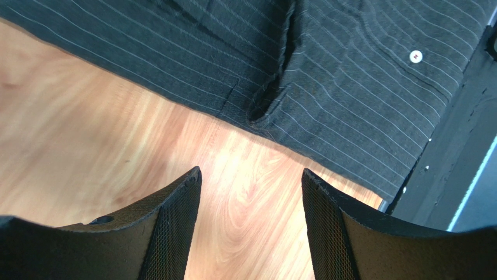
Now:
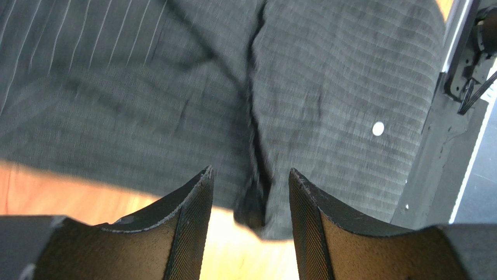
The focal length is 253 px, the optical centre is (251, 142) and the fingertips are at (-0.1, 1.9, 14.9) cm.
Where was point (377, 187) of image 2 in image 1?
[401, 127]
